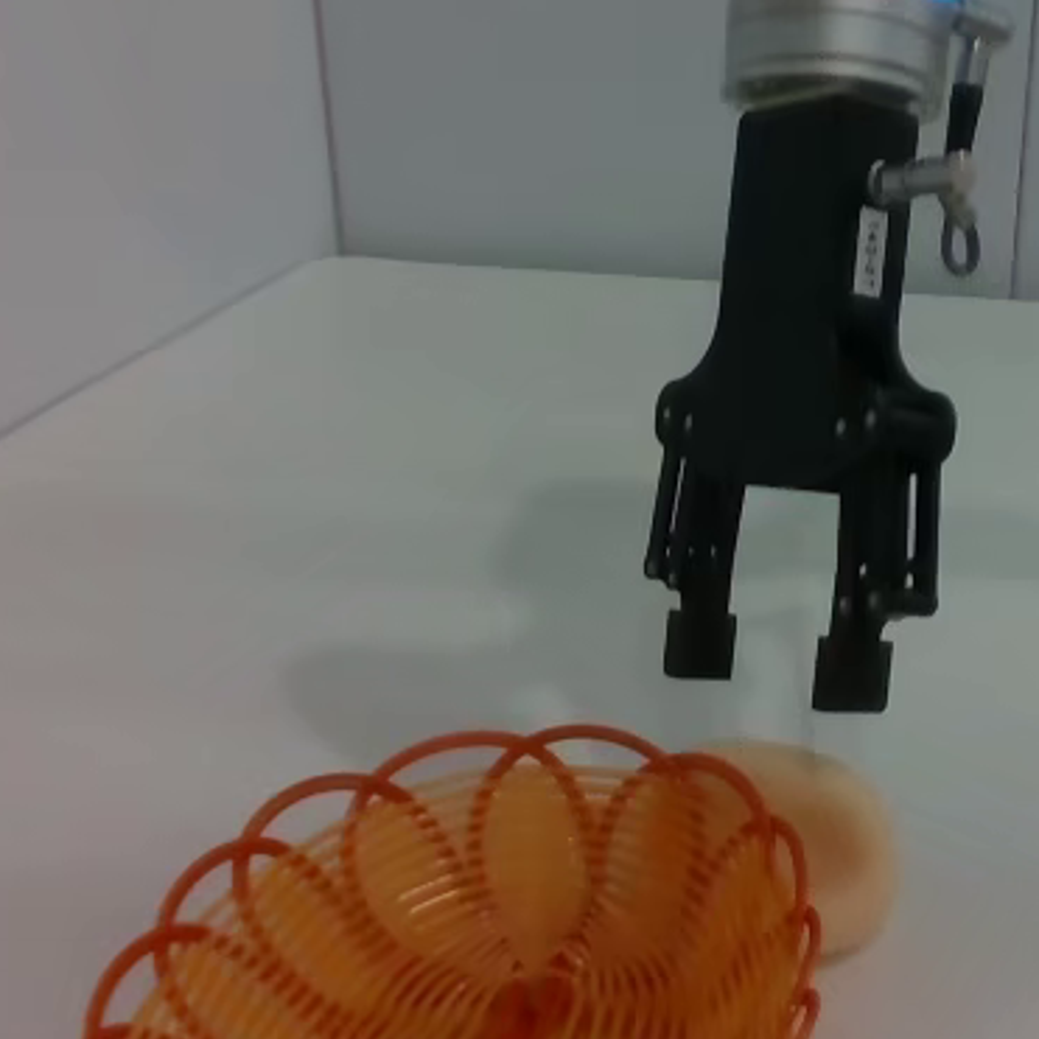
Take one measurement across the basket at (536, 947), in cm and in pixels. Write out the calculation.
True size ~ 14.3 cm
Edge pixels: (135, 942), (816, 942)
Apparent size = 816 - 135 = 681 px
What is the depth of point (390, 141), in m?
0.937
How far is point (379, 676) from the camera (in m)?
0.534
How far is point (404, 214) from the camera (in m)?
0.953
